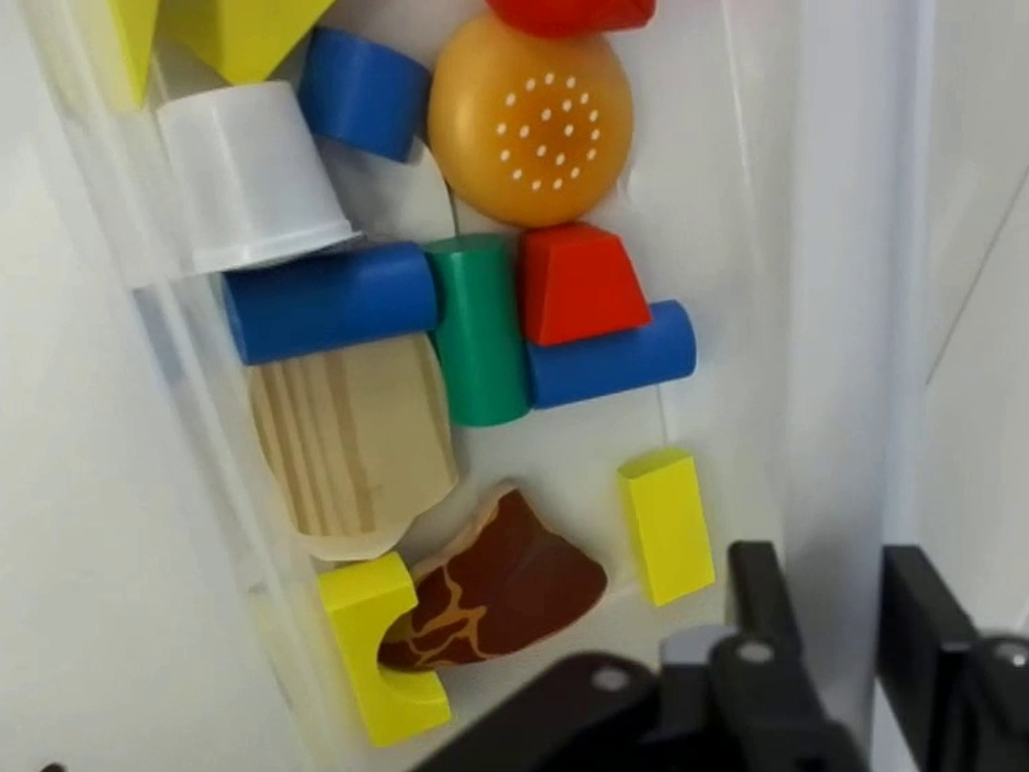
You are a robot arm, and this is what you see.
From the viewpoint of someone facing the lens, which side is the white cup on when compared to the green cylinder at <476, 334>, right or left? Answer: Right.
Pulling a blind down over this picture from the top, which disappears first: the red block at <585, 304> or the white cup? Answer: The white cup.
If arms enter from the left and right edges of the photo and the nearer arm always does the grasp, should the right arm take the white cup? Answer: No.
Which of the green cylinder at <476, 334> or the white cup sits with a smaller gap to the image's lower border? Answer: The green cylinder.
